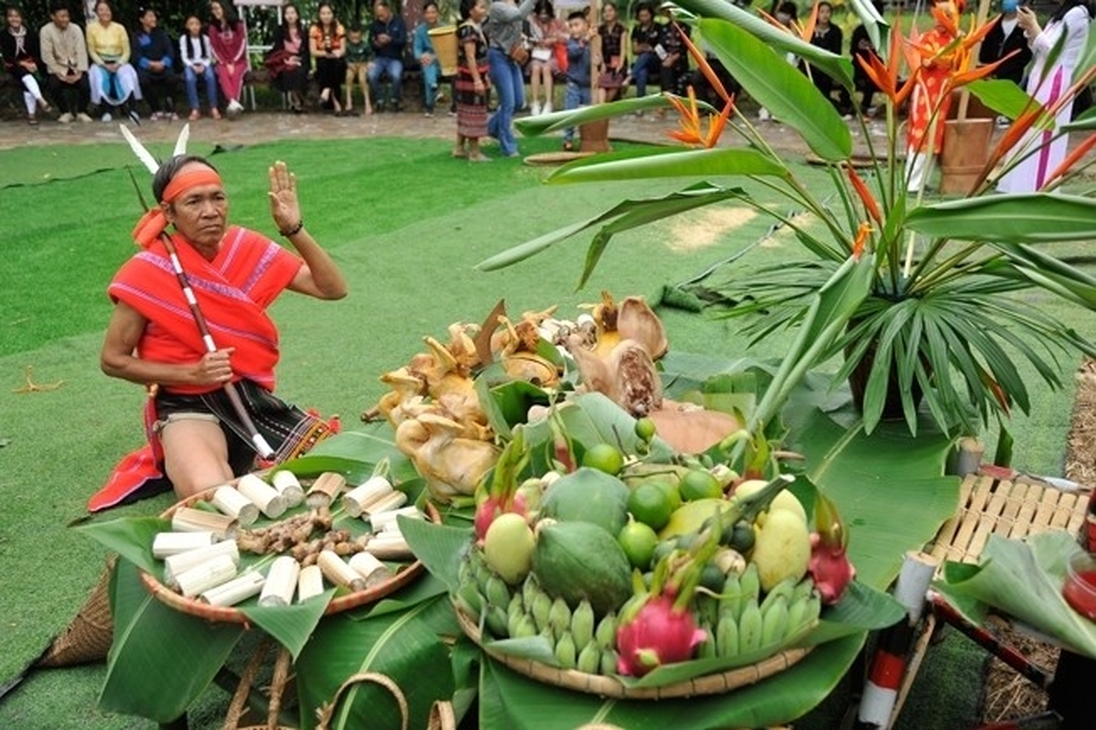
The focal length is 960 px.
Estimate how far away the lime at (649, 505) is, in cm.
165.9
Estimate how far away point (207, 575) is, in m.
1.878
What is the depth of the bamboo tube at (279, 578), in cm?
188.1
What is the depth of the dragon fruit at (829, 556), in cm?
161.0
